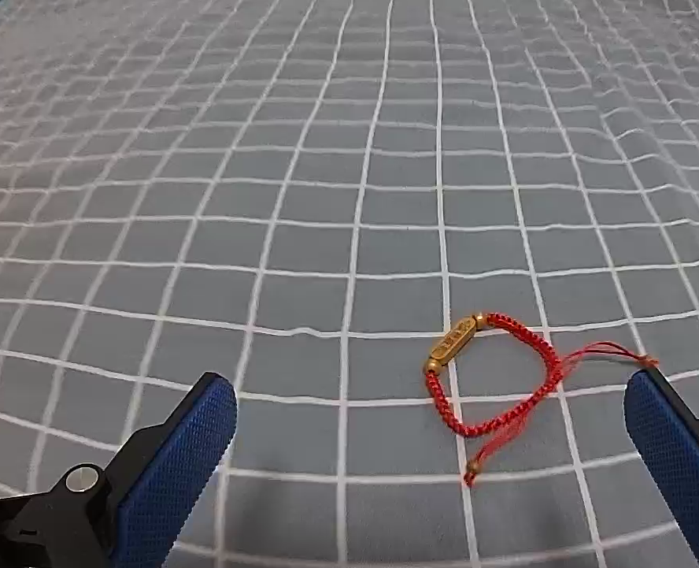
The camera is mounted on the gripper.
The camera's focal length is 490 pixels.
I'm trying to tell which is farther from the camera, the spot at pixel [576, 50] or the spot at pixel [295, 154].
The spot at pixel [576, 50]

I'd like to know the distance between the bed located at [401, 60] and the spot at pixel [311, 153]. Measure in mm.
167 millimetres

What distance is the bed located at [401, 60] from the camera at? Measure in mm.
422 millimetres

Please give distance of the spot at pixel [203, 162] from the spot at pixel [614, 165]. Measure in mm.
304 millimetres

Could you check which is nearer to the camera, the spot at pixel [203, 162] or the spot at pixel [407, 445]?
The spot at pixel [407, 445]

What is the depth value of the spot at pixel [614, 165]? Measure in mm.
315 millimetres

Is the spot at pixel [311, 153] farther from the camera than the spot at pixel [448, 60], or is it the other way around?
The spot at pixel [448, 60]

